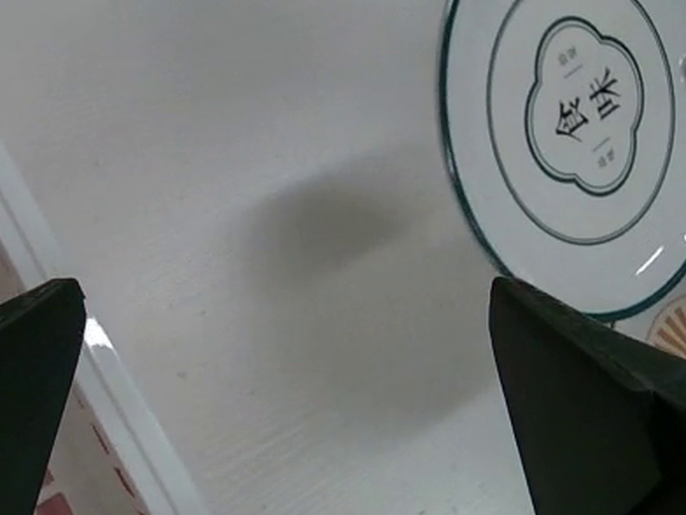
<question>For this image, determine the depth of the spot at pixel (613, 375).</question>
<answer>It's about 9.3cm away.</answer>
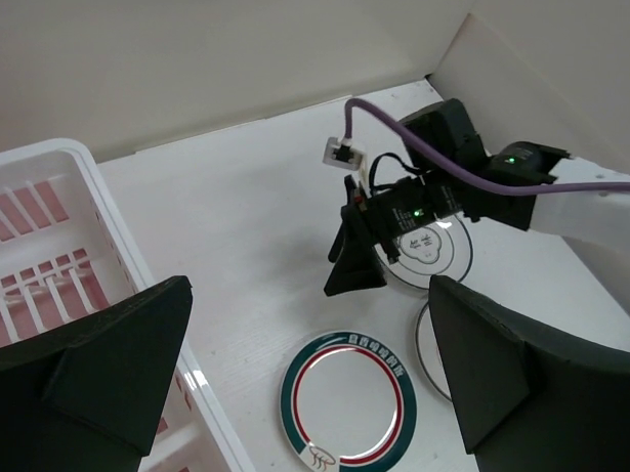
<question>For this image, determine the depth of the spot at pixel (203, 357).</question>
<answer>It's about 49.6cm away.</answer>
